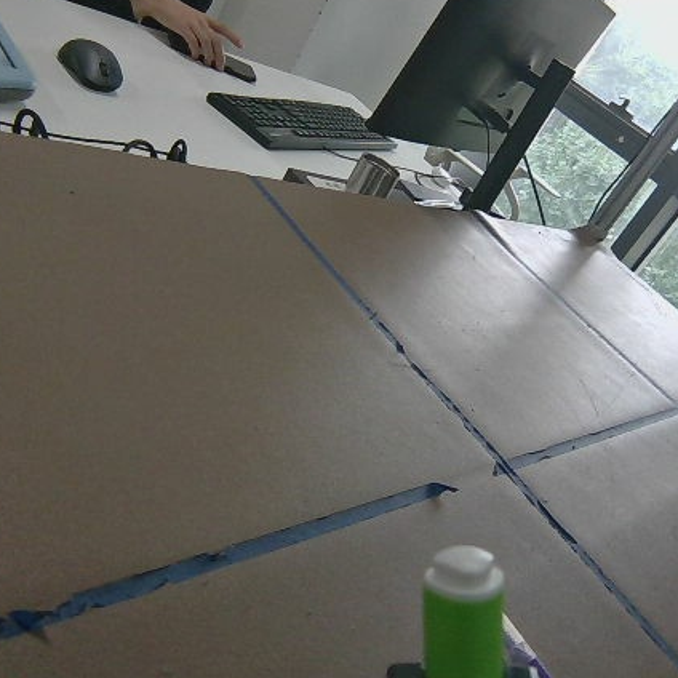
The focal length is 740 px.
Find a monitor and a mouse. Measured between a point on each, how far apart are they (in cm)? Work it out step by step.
Monitor: at (480, 85), depth ≈ 113.1 cm
Mouse: at (88, 61), depth ≈ 98.7 cm
Gap in the image plane ≈ 53.4 cm
Depth gap = 113.1 - 98.7 = 14.4 cm
Total distance = √(gap in the image plane² + depth gap²) = √(53.4² + 14.4²) = 55.3 cm
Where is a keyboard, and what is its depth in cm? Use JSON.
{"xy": [280, 123], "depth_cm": 122.4}
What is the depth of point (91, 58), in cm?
99.2
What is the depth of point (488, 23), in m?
1.03
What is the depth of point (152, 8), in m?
1.28
